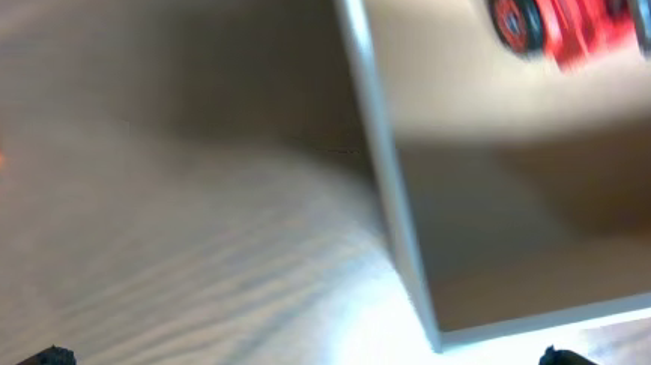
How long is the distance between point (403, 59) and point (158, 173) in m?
0.129

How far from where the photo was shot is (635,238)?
0.219 m

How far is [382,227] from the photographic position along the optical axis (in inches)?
9.08

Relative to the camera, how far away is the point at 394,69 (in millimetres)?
230

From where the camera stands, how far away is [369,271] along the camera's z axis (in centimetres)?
23.1

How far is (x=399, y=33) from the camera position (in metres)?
0.230

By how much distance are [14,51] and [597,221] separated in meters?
0.292

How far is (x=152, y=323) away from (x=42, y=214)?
0.079 metres

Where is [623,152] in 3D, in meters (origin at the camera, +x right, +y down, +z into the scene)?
(0.134, -0.013, 0.226)

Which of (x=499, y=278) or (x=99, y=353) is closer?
(x=499, y=278)

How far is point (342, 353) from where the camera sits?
0.232 m

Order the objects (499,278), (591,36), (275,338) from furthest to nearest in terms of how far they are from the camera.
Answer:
1. (275,338)
2. (499,278)
3. (591,36)

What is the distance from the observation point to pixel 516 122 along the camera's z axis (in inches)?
8.97

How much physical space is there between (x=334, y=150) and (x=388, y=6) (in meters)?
0.071

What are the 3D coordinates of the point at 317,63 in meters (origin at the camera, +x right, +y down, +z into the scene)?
(-0.004, -0.056, 0.232)

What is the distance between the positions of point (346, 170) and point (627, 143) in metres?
0.127

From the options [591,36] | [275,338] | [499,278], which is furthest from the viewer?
[275,338]

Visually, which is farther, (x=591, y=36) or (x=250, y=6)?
(x=250, y=6)

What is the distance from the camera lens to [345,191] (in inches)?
9.13

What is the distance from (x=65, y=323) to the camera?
23.8cm

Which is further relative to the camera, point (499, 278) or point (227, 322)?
point (227, 322)

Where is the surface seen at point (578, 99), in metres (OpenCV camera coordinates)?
(0.114, -0.037, 0.226)

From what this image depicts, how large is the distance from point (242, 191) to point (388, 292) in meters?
0.084
